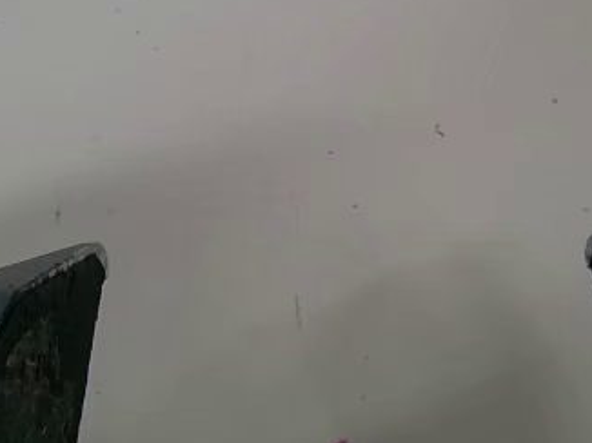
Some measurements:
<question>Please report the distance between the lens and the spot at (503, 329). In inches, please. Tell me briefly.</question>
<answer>4.9 inches from the camera.</answer>
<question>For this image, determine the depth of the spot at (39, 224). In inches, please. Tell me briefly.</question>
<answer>Looks like 5.3 inches.</answer>
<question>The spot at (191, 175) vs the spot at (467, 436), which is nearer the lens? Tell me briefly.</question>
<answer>The spot at (467, 436), I think.</answer>
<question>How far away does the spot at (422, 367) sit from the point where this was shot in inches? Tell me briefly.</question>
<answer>The spot at (422, 367) sits about 4.8 inches away.</answer>
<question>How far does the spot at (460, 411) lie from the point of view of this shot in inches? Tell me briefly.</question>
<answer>4.6 inches from the camera.</answer>
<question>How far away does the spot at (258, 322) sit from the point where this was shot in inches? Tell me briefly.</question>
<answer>Somewhere near 4.9 inches.</answer>
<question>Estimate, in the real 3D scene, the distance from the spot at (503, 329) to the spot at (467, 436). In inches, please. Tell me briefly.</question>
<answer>It's about 0.8 inches.</answer>
